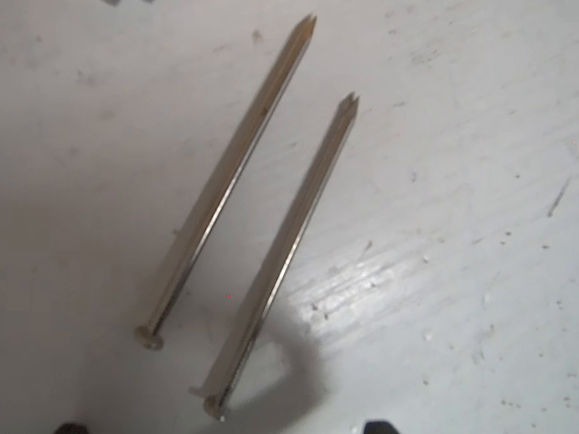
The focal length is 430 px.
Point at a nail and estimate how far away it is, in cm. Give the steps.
Position in the image: (190, 242)
Opposite edges: (142, 344), (300, 22)
Apparent span = √((300 - 142)² + (344 - 22)²) = 359 px
Actual span ≈ 7.5 cm
Distance from the camera = focal length × actual span / apparent span = 430 × 7.5 / 359 = 9.0 cm
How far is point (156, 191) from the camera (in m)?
0.09
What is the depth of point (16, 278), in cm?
9.0
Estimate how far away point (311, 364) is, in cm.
10.7
